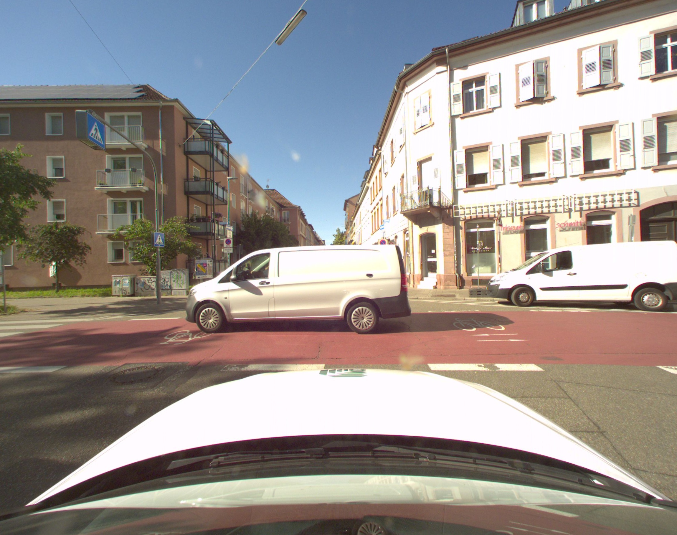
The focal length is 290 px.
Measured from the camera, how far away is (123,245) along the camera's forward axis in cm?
1857

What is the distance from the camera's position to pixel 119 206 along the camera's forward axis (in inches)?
758

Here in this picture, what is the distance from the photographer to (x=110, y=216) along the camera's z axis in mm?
18815

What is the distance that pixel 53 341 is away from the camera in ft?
19.9

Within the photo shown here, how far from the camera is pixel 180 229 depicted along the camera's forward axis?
605 inches

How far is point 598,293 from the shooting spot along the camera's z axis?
8360 millimetres

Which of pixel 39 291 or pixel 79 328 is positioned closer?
pixel 79 328

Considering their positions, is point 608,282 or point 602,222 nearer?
point 608,282

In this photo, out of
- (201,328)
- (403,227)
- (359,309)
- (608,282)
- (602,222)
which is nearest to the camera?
(359,309)

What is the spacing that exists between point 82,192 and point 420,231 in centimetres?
2157

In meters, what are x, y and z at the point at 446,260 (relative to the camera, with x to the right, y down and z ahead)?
(5.61, -0.36, 14.77)

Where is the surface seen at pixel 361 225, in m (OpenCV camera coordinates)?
(3.82, -6.90, 47.65)

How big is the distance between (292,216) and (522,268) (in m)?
48.6

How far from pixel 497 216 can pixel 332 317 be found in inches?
368

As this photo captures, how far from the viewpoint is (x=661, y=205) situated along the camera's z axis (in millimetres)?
14150

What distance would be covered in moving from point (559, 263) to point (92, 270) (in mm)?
25244

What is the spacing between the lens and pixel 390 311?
19.6 feet

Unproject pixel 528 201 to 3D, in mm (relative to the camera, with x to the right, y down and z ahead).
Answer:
(8978, -3062, 13380)

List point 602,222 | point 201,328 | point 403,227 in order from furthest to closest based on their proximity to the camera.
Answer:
point 403,227, point 602,222, point 201,328

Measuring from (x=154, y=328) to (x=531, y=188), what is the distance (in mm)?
15855

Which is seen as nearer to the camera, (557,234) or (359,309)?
(359,309)

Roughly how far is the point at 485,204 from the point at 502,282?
6190 millimetres

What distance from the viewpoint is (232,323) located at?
640 cm
